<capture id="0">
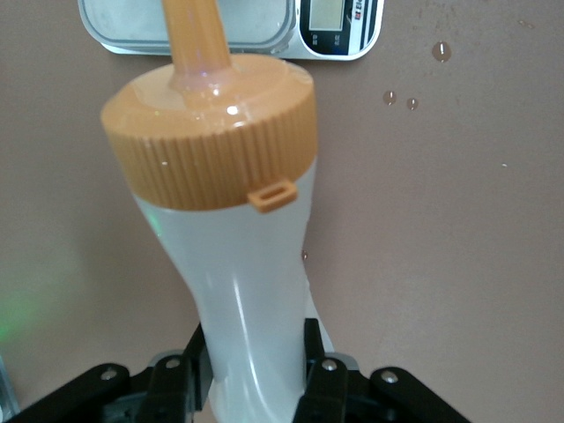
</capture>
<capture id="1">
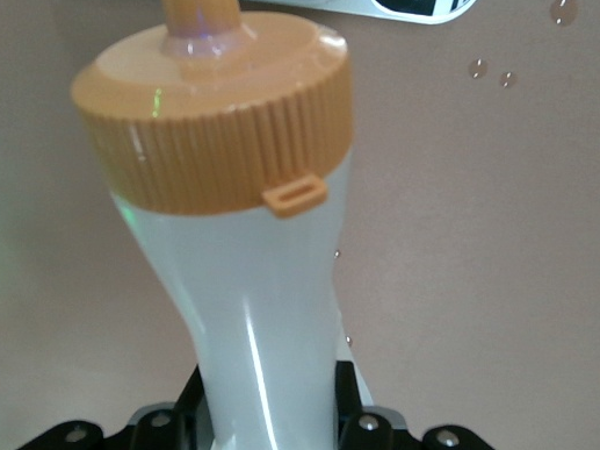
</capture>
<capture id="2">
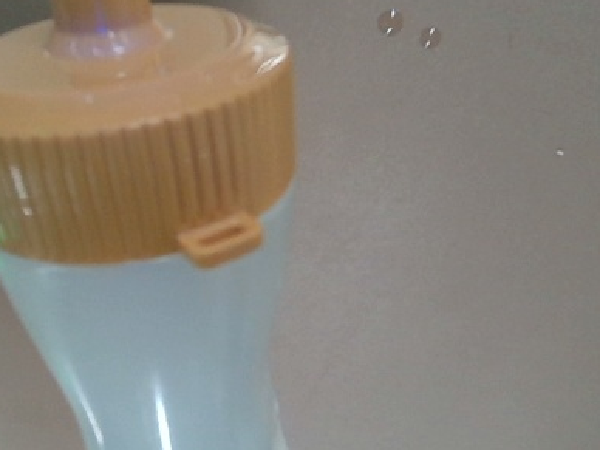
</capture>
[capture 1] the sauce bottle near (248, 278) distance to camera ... 9 cm
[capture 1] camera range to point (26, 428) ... 56 cm
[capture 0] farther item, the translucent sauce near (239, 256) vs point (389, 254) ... point (389, 254)
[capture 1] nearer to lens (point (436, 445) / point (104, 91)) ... point (104, 91)
